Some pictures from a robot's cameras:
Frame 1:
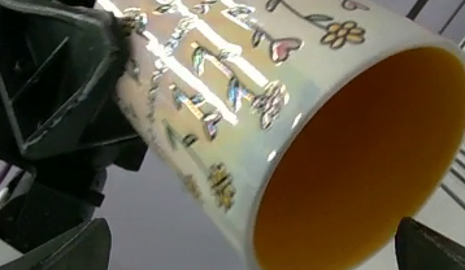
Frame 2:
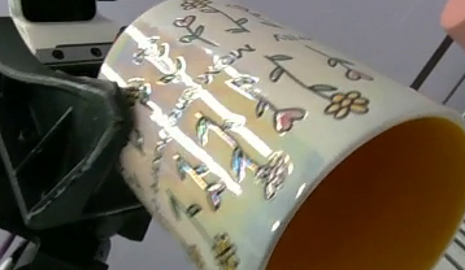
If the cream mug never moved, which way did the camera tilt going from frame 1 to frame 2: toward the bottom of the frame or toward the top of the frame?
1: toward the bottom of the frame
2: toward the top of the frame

2

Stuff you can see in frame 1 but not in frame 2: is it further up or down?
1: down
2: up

1

